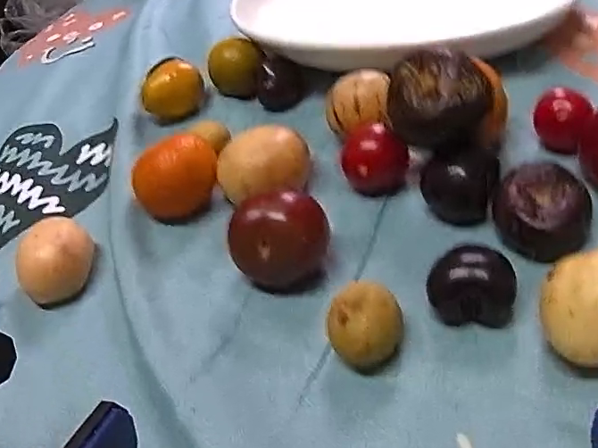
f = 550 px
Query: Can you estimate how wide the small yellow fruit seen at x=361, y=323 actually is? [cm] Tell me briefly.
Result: 2.7 centimetres, roughly.
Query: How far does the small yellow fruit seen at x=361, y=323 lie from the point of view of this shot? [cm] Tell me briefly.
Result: That's 17.7 centimetres.
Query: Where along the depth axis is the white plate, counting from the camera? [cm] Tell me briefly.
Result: About 40.6 centimetres.
